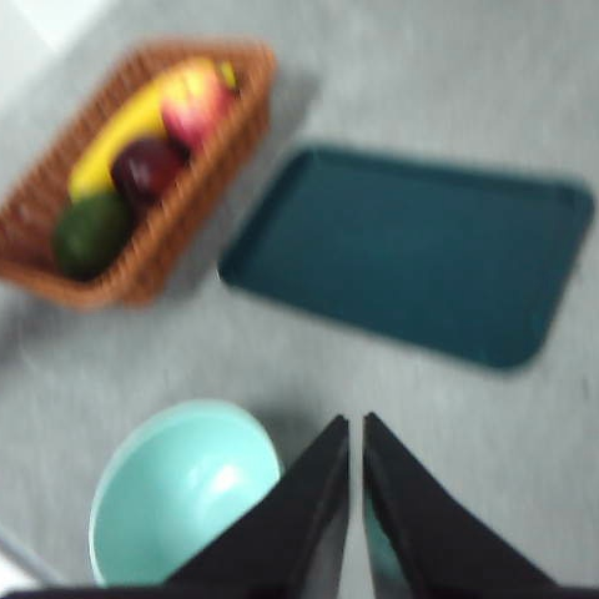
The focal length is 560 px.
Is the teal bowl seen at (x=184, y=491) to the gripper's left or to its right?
Left
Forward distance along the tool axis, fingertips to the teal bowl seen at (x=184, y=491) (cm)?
About 20 cm
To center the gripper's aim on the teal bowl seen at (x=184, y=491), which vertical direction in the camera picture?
Down
